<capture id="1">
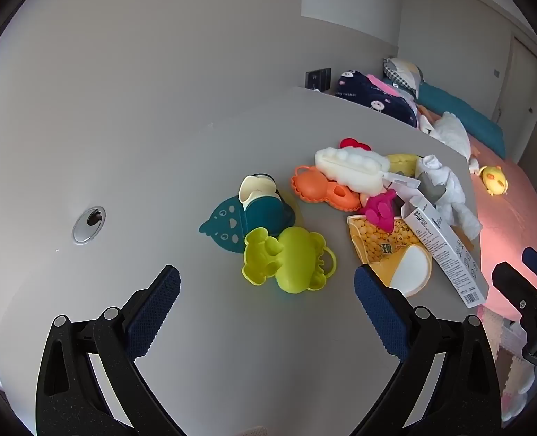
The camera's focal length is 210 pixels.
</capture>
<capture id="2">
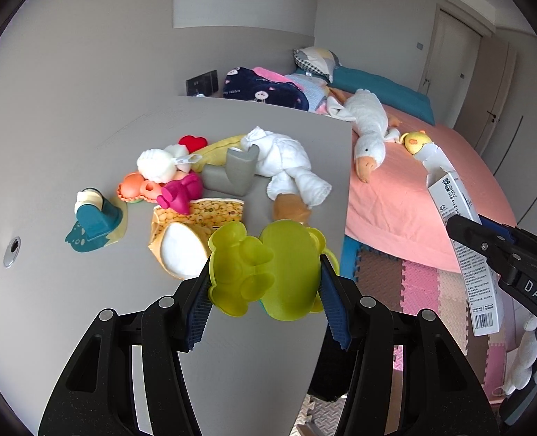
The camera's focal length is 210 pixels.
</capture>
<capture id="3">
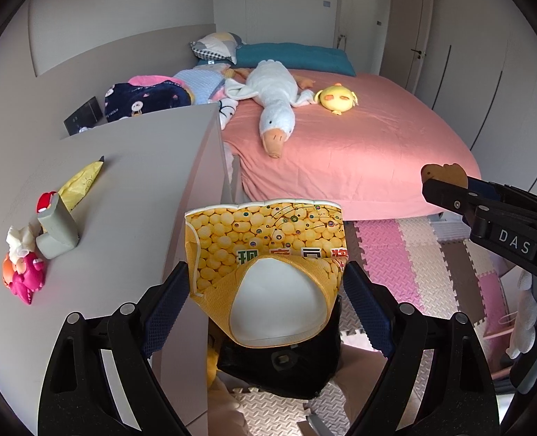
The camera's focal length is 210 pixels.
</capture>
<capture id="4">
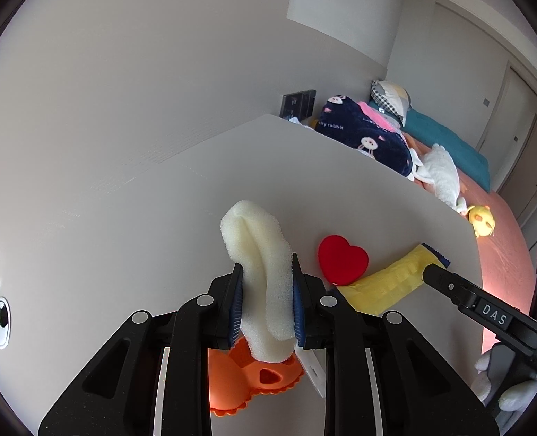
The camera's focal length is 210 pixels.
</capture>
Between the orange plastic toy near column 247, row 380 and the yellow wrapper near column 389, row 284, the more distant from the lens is the yellow wrapper.
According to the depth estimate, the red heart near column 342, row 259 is 17.2 cm from the camera.
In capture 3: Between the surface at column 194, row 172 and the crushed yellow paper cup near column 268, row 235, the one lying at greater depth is the surface at column 194, row 172.
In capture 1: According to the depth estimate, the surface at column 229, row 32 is 26.8 cm from the camera.
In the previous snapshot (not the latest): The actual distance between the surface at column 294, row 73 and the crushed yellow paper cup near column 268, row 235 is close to 170.9 cm.
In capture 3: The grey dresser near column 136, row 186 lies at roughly 22.2 cm from the camera.
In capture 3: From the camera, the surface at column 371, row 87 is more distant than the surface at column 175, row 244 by 116.6 cm.
